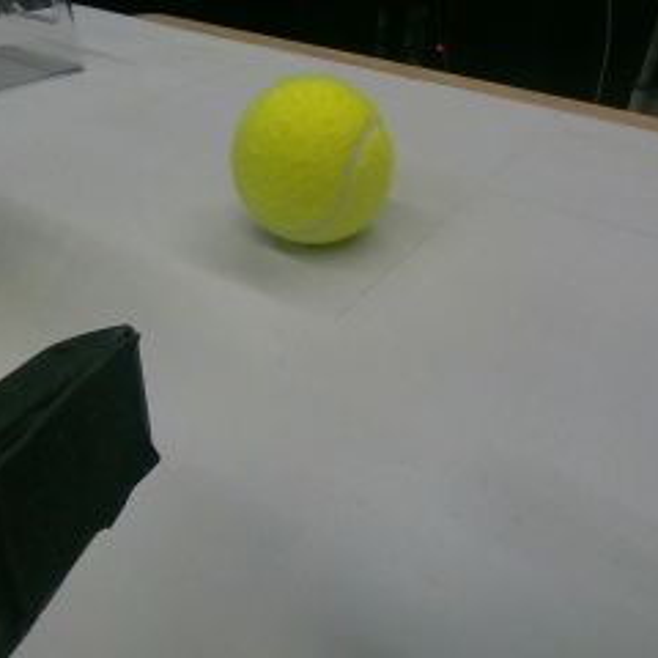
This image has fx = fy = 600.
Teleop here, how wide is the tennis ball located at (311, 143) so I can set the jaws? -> 2.4 in.
